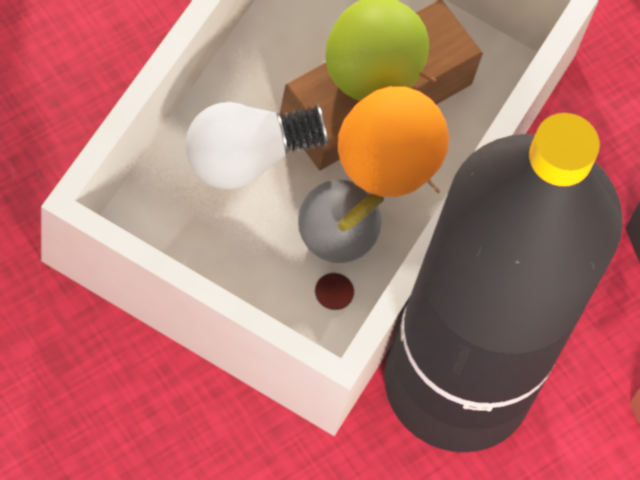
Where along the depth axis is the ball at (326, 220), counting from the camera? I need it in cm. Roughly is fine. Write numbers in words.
one hundred thirty-four centimetres
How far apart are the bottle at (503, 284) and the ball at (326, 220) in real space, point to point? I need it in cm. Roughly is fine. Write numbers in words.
twenty-three centimetres
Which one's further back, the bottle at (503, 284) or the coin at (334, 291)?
the coin
